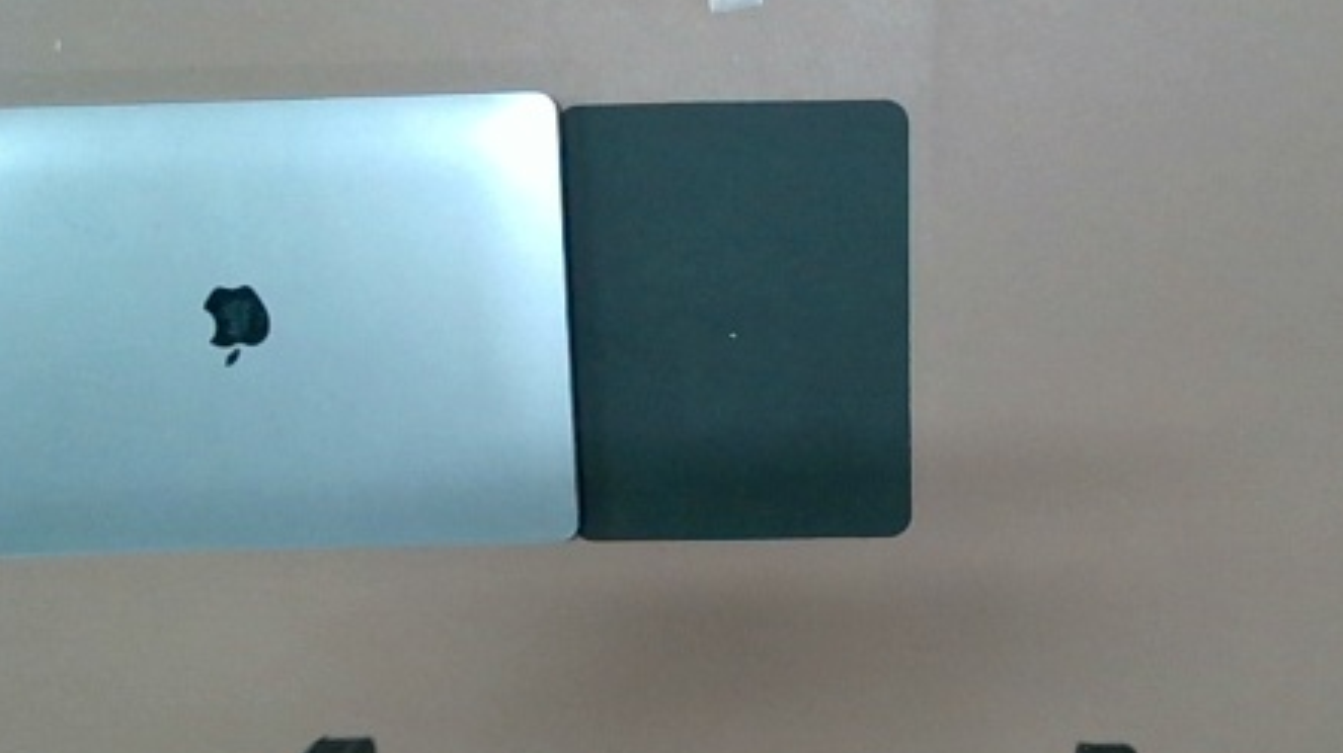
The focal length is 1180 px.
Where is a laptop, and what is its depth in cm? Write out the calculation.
Location: (268, 326)
Endpoints: (232, 104), (245, 544)
Size in pixels = √((245 − 232)² + (544 − 104)²) = 440 px
Real size ≈ 20.1 cm
Depth = focal length × real size / size in pixels = 1180 × 20.1 / 440 = 53.9 cm
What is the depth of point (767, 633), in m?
0.569
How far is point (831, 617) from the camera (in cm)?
56.8
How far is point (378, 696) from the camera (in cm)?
57.1
